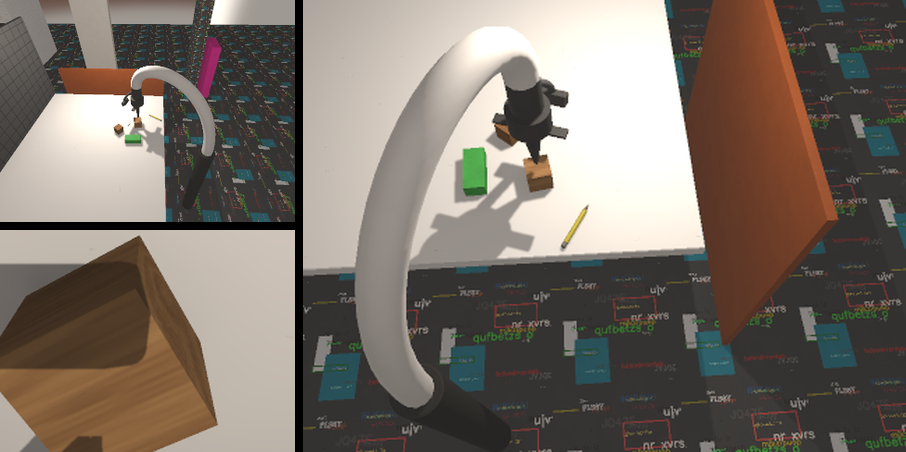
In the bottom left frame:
Of the spot at pixel (245,436) and the spot at pixel (52,360), the one nearer the lens is the spot at pixel (52,360).
The depth of the block at pixel (104,362) is 12.2 cm.
The spot at pixel (120,320) sits 11.5 cm from the camera.
The camera sees the spot at pixel (109,383) at a depth of 12.5 cm.
The range from the camera to the spot at pixel (199,446) is 20.2 cm.
